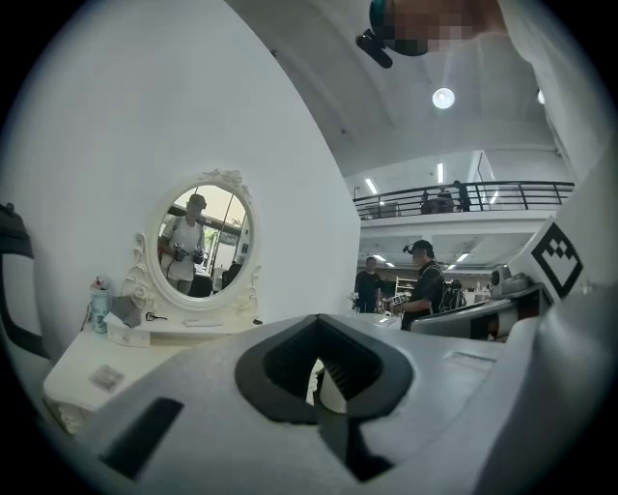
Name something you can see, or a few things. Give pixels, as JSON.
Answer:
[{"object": "oval mirror", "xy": [201, 247]}]

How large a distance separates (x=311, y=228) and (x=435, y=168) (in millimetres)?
5641

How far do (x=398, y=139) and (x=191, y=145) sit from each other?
5.456 meters

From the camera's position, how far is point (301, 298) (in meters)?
1.123

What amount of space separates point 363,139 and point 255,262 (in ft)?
17.129

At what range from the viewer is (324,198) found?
54.83 inches

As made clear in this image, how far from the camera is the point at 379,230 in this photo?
12.025ft

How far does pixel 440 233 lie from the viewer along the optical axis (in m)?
2.753

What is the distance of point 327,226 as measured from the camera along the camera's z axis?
4.658 ft

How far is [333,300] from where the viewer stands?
4.895ft

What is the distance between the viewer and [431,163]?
383.1 centimetres

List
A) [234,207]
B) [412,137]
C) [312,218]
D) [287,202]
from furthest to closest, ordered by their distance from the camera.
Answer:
[412,137] > [312,218] > [287,202] > [234,207]

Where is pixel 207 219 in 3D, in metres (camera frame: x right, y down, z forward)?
(-0.542, -0.129, 0.641)

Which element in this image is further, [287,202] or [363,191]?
[363,191]

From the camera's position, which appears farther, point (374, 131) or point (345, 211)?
point (374, 131)

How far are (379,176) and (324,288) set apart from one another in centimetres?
486.3

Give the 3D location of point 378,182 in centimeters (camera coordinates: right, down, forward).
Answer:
(230.2, -227.1, 477.6)

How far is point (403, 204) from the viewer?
3.673m
